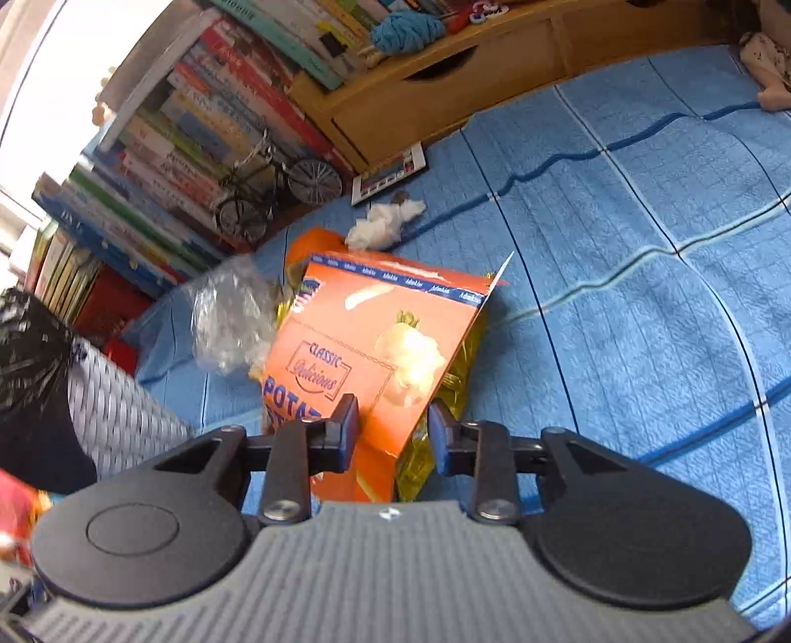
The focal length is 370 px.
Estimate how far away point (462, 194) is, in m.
0.291
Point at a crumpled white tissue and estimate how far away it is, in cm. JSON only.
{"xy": [382, 222], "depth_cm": 29.4}
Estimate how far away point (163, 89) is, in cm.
28.6
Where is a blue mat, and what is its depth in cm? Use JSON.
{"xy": [617, 248], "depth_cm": 19.8}
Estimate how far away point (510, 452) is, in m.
0.078
